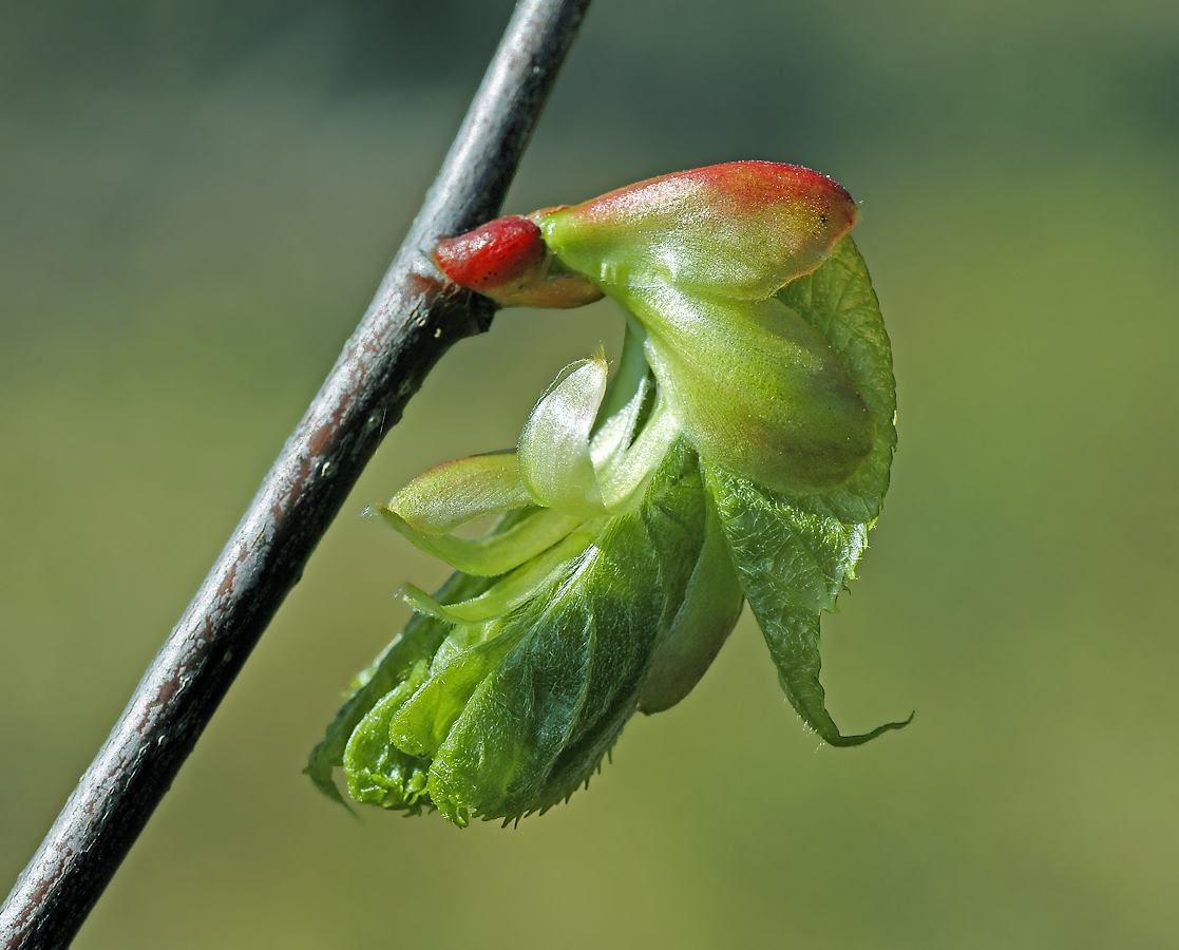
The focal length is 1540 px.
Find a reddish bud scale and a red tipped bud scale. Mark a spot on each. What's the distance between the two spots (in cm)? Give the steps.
Reddish bud scale: pixel (511, 266), depth ≈ 5.2 cm
Red tipped bud scale: pixel (706, 230), depth ≈ 5.0 cm
Offset in the image plane ≈ 0.7 cm
Depth offset = 5.2 − 5.0 = 0.2 cm
Straight-line distance = √(offset in the image plane² + depth offset²) = √(0.7² + 0.2²) = 0.7 cm
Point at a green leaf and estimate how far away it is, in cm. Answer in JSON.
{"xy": [817, 524], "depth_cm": 5.3}
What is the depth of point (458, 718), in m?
0.054
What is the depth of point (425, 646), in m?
0.057
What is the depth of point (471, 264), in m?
0.053
